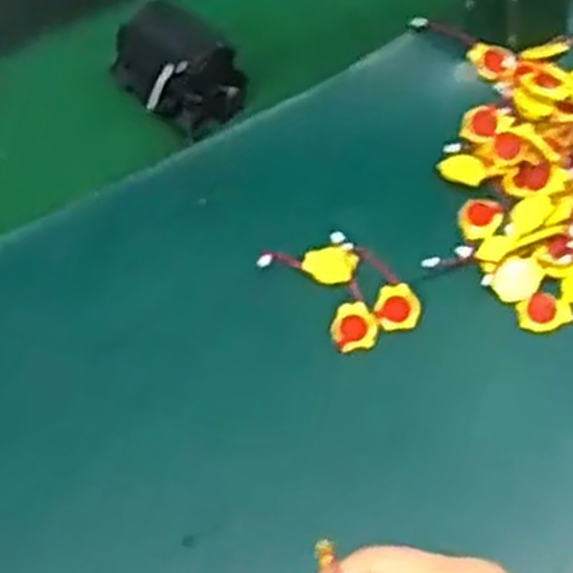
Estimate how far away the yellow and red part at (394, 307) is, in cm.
50.8
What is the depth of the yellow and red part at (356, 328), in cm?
50.7
